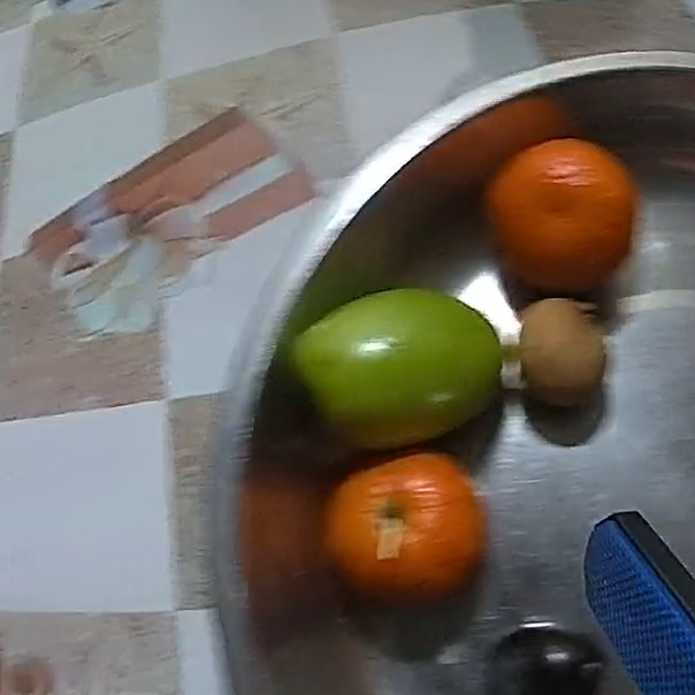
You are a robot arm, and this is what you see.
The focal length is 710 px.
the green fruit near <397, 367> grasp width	4.5 cm
